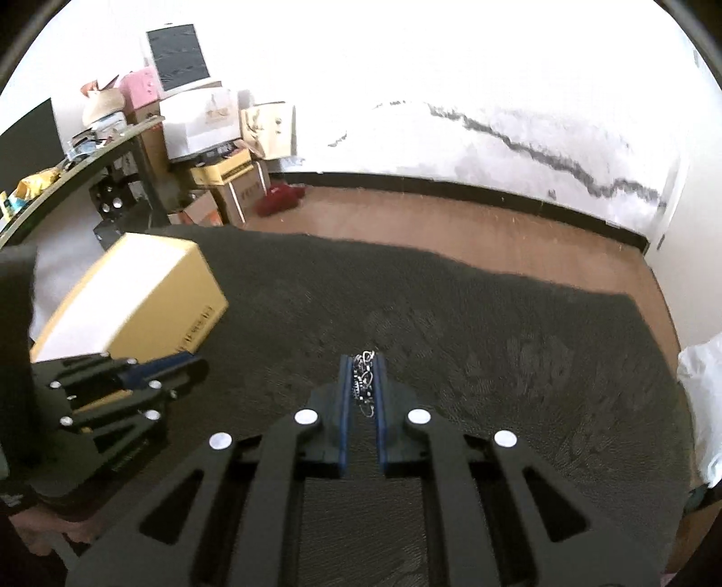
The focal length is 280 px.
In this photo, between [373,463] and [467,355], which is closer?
[373,463]

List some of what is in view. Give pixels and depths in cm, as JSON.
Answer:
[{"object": "box", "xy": [181, 289], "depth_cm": 26.7}]

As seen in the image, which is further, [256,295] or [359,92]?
[359,92]

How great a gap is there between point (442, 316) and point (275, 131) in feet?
4.841

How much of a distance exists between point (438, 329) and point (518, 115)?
50.60 inches

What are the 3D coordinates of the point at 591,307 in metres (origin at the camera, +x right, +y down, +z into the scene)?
(0.328, 0.016, 0.296)

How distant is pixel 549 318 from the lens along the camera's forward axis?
29.3 cm

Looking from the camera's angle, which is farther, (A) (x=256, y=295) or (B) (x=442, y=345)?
(A) (x=256, y=295)

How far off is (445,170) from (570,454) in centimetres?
141.6

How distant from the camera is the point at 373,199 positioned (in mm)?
1455

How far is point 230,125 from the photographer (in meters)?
1.221

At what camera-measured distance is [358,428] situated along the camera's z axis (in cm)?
23.3

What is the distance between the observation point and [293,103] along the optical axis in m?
1.263

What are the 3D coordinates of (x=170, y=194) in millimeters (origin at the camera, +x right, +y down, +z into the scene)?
(-1053, -551, 1172)

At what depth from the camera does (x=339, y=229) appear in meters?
1.281

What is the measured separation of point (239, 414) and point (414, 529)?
199mm

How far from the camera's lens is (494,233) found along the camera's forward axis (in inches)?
46.29

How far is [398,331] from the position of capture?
0.998ft
